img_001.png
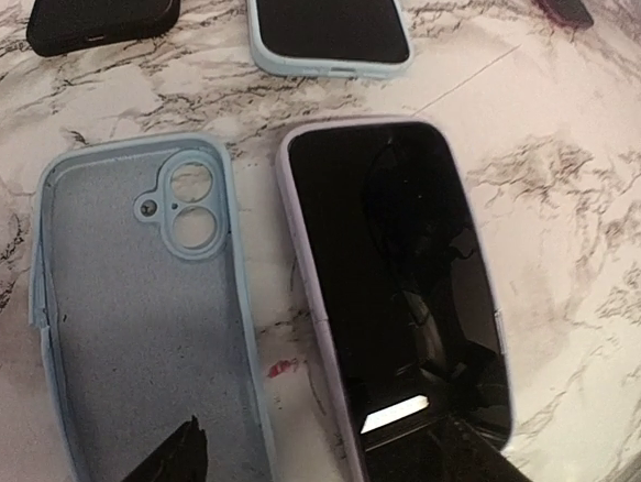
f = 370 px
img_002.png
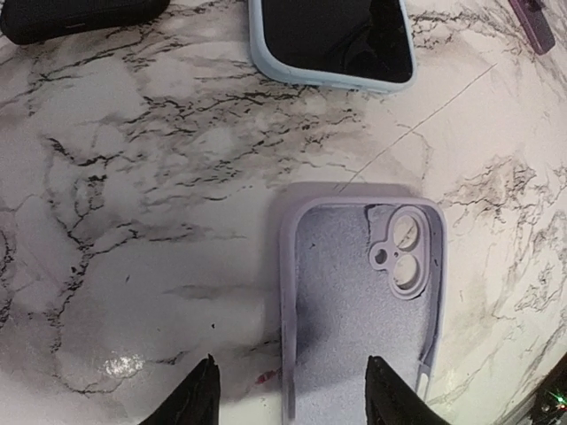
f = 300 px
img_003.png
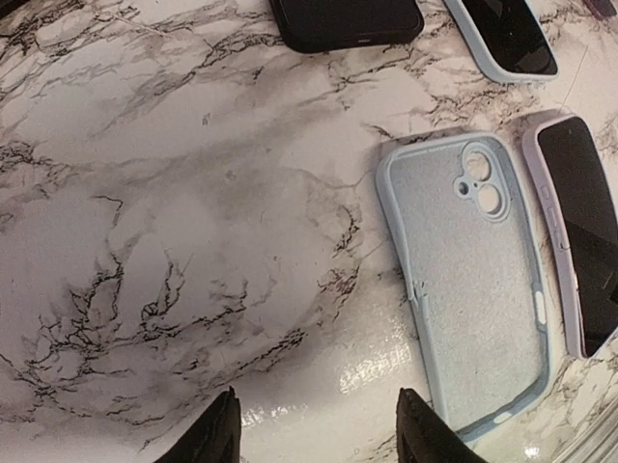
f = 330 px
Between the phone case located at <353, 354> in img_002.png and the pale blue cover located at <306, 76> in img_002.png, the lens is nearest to the pale blue cover.
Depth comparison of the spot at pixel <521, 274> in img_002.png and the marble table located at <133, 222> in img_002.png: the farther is the spot at pixel <521, 274> in img_002.png.
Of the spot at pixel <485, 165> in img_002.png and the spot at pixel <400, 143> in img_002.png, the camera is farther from the spot at pixel <485, 165> in img_002.png.
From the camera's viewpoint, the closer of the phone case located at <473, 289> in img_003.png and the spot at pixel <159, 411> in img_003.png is the spot at pixel <159, 411> in img_003.png.
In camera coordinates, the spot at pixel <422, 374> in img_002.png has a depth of 0.138 m.
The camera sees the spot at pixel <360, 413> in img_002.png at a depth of 0.126 m.
